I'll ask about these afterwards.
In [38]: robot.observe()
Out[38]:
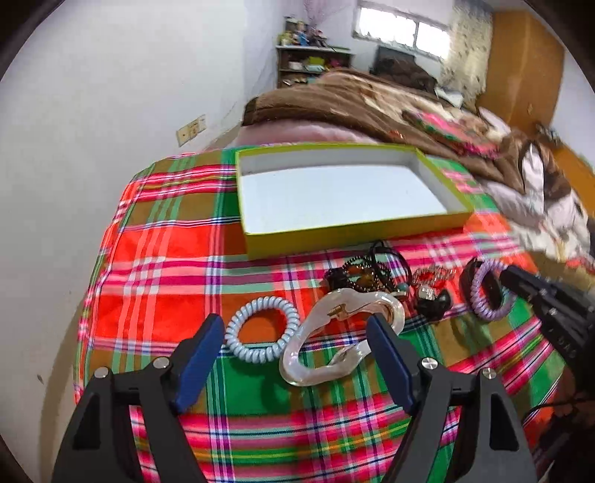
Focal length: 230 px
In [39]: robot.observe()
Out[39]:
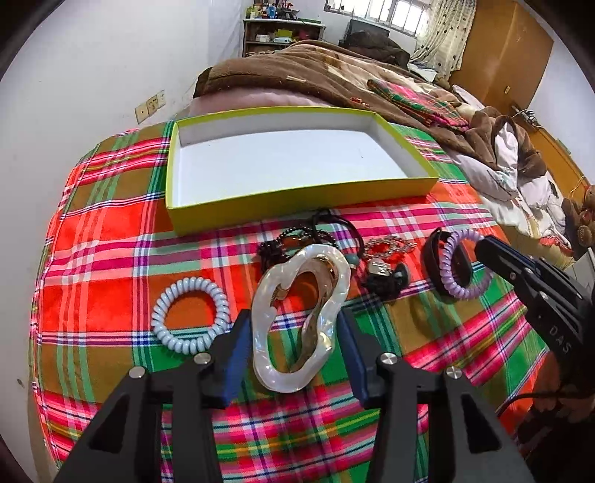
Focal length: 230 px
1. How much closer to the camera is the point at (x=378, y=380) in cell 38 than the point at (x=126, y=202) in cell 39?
3.5 cm
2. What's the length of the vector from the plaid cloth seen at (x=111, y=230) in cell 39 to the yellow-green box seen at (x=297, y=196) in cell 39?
16.9 cm
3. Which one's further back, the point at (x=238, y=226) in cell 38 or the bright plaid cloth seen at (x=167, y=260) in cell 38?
the point at (x=238, y=226) in cell 38
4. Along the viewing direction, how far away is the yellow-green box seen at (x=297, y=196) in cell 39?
17.3 cm
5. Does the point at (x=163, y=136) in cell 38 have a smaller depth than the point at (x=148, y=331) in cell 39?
no
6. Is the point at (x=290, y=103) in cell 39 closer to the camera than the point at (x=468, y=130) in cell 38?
yes
